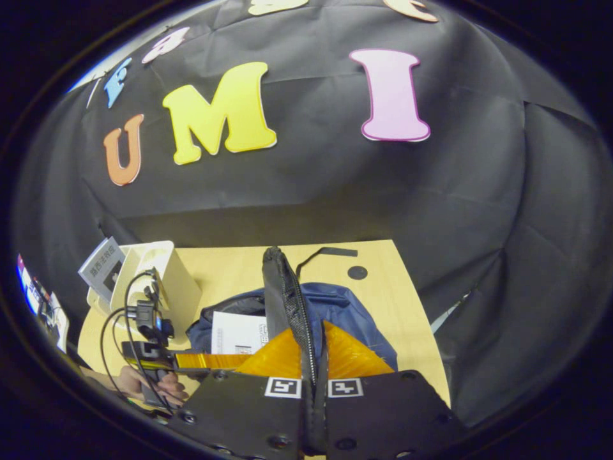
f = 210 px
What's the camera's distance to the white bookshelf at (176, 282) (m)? 0.439
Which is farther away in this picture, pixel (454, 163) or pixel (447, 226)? pixel (447, 226)
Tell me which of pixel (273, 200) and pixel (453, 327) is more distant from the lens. pixel (453, 327)
